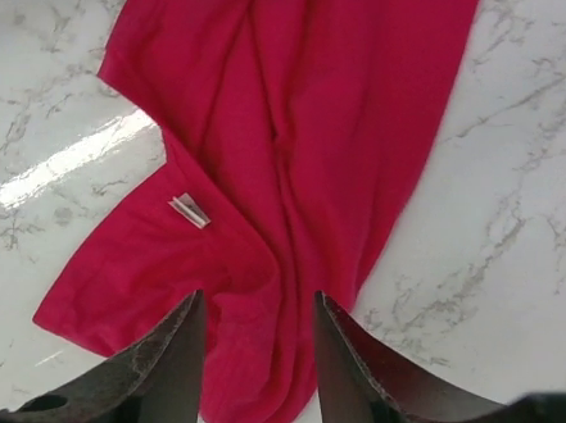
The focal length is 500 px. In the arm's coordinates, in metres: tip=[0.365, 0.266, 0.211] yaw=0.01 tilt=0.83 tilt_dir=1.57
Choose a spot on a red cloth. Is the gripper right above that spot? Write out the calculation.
Red cloth: pixel (293, 58)
Spot straight below the gripper: (256, 263)
Offset right in the picture: about 0.024 m
Offset up in the picture: about 0.130 m
Picture right, in the arm's axes = (cos(yaw), sin(yaw)) = (cos(0.01), sin(0.01)) = (1.000, 0.010)
Picture up, in the arm's axes = (-sin(yaw), cos(yaw)) = (-0.010, 1.000)
Move = offset right * picture right + offset up * picture up = 0.024 * (1.000, 0.010) + 0.130 * (-0.010, 1.000) = (0.023, 0.130) m
Target = tip + move = (0.365, 0.266) + (0.023, 0.130) = (0.388, 0.396) m
Distance to move = sqrt(0.023^2 + 0.130^2) = 0.132 m
Lined up (within 0.02 m)? 0.132 >= 0.02, so no
